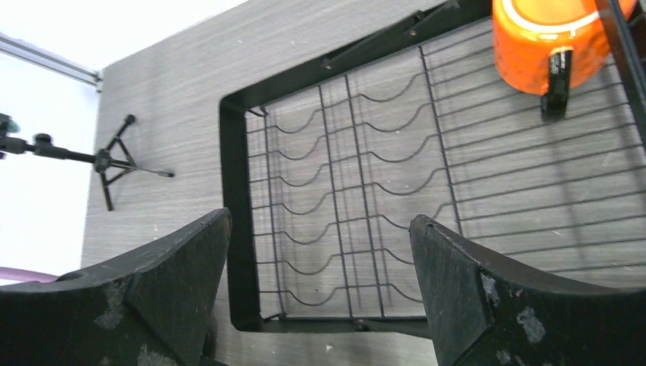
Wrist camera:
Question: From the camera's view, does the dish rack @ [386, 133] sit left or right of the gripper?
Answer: right

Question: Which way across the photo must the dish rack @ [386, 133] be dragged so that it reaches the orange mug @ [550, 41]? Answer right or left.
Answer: right

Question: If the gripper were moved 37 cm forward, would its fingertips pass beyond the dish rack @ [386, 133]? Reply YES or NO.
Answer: YES

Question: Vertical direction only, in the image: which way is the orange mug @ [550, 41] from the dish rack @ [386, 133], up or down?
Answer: up

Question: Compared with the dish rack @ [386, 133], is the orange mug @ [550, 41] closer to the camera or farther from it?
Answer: closer

